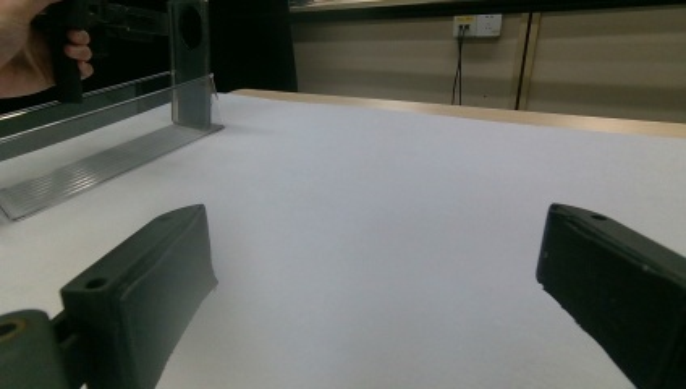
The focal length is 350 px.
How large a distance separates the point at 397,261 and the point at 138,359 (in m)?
0.180

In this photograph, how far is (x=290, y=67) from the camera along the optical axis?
58.90 inches

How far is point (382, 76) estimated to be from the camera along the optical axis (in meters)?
1.627

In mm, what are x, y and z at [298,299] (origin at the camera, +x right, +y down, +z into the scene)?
(-26, 62, 208)

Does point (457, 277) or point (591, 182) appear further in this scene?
point (591, 182)

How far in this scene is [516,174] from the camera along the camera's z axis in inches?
11.95

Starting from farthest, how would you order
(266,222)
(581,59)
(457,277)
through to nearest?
(581,59), (266,222), (457,277)

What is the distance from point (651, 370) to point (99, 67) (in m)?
1.386

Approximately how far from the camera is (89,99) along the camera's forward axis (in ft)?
1.355

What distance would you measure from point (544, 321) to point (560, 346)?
1.4 cm

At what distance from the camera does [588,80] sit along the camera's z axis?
1286 mm

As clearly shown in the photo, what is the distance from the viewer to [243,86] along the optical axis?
4.703ft

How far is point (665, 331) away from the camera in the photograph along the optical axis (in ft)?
0.203

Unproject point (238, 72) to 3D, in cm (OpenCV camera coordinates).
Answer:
(-41.6, -48.5, 140.1)

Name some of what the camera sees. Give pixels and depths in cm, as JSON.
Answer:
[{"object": "rack", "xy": [96, 166], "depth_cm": 36.7}, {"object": "case", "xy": [190, 65], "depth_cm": 44.8}]

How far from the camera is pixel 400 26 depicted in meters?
1.479

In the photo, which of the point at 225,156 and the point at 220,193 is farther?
the point at 225,156

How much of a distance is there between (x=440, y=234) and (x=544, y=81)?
1398mm
